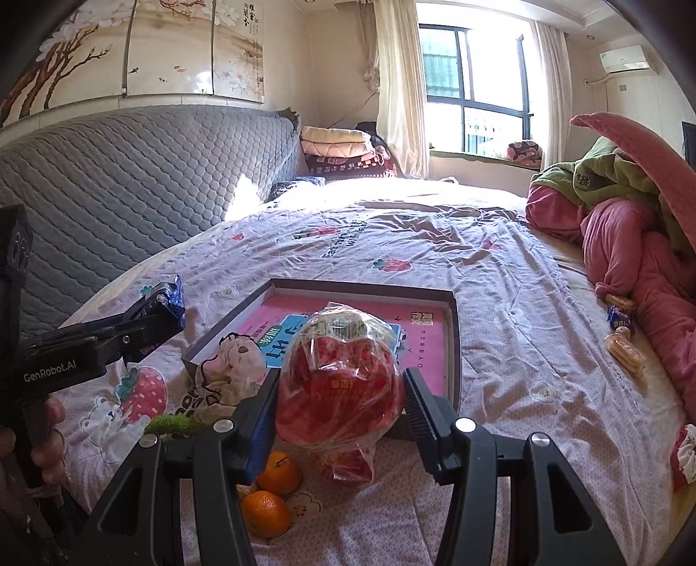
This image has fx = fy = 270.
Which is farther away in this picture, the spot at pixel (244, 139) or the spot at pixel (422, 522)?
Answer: The spot at pixel (244, 139)
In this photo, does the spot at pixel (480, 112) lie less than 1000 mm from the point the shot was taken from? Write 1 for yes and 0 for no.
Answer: 0
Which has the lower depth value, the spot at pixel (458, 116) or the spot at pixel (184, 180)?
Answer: The spot at pixel (184, 180)
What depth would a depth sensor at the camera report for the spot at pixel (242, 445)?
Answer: About 68 mm
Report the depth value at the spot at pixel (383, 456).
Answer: About 199 mm
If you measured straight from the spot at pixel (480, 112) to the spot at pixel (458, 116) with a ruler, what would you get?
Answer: About 316 mm
